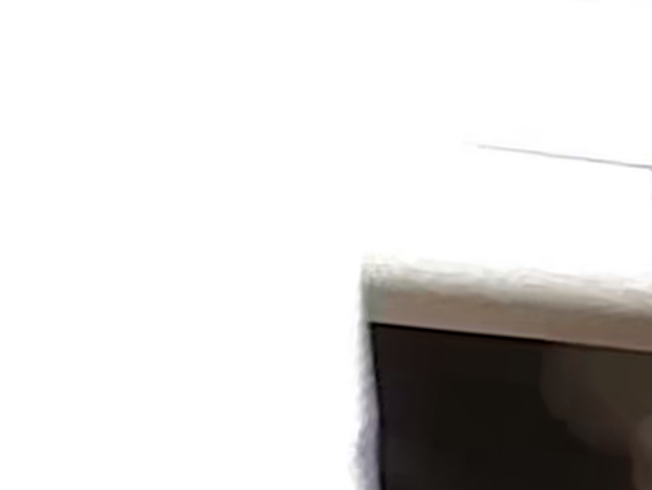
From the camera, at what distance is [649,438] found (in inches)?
19.98

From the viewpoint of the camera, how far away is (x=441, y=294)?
0.345 metres

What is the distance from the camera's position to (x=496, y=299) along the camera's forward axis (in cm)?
34.5

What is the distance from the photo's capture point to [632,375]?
509mm

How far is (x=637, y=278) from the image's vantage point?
34.1cm

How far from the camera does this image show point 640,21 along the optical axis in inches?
14.71

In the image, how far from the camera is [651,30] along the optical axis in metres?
0.371

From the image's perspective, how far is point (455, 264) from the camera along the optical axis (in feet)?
1.131

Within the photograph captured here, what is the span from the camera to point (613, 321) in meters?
0.348
